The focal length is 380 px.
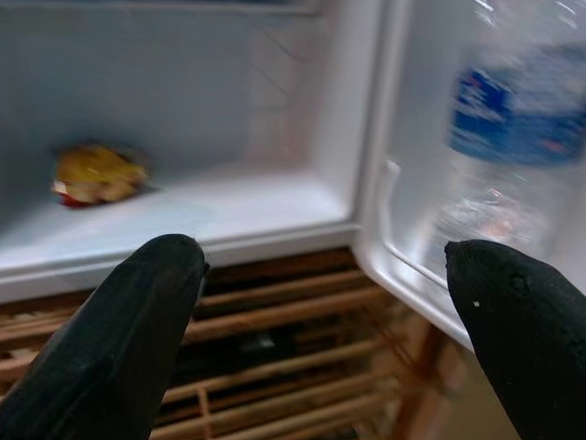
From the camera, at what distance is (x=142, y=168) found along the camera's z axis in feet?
1.357

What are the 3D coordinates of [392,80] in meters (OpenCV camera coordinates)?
(0.082, -0.114, 0.307)

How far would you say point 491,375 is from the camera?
0.272ft

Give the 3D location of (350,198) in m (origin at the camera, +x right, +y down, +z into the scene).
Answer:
(0.060, -0.023, 0.390)

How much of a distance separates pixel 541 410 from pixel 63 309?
0.376 metres

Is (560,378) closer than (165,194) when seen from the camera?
Yes

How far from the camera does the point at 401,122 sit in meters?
0.310

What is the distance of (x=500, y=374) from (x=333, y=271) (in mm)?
332

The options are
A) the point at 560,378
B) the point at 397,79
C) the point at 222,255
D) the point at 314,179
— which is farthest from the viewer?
the point at 314,179

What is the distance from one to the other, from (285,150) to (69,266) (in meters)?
0.305

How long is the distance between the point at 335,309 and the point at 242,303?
8.8 centimetres

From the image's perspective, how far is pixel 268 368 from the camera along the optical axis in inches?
19.41

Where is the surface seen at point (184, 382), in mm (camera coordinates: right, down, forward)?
(-133, 200, 463)

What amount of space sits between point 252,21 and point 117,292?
17.91 inches

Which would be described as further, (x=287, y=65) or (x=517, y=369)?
(x=287, y=65)

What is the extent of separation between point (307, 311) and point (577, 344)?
29.4cm

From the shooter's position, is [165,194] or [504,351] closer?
[504,351]

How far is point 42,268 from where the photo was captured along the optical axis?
32.0 centimetres

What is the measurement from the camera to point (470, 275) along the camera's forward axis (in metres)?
0.088

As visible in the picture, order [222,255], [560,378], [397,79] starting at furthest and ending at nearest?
[222,255], [397,79], [560,378]

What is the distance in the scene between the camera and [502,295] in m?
0.076

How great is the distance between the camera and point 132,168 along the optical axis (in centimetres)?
40.8

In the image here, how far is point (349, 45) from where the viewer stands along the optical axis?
35.7cm
